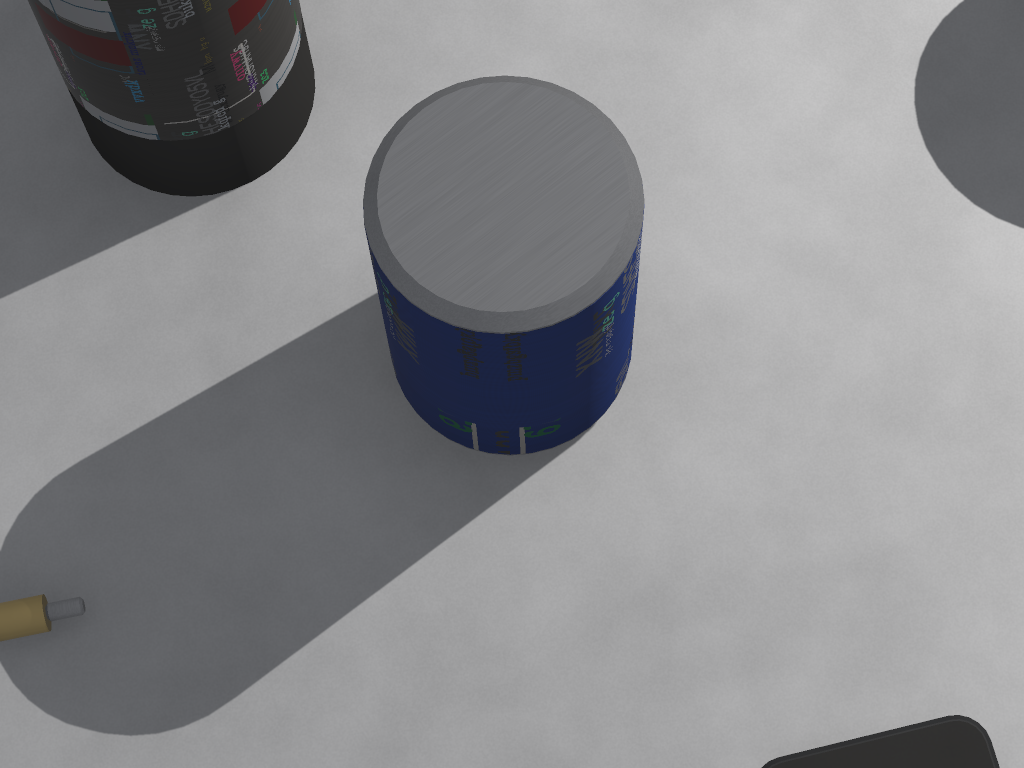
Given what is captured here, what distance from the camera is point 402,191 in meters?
0.574

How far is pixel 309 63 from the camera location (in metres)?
0.692

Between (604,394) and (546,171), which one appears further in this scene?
(604,394)

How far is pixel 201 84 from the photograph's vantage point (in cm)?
63.0

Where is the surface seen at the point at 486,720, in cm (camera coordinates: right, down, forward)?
(-0.7, 9.8, 63.7)

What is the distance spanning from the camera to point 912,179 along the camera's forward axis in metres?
0.693

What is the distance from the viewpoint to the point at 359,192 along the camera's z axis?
696 mm

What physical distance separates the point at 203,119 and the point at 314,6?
0.087 m

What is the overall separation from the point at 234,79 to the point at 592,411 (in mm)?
143

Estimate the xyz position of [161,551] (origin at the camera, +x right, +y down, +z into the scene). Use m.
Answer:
(-0.105, 0.050, 0.657)

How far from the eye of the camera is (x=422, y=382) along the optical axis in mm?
627

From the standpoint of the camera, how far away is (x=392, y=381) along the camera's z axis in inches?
26.52

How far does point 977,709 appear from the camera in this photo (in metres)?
0.636

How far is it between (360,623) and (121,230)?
0.149 metres

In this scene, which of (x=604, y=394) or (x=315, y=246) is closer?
(x=604, y=394)

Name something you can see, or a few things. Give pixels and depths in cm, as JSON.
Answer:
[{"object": "can", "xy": [506, 260], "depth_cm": 56.7}]

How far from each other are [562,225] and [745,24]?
17.4cm

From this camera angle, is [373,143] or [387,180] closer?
[387,180]
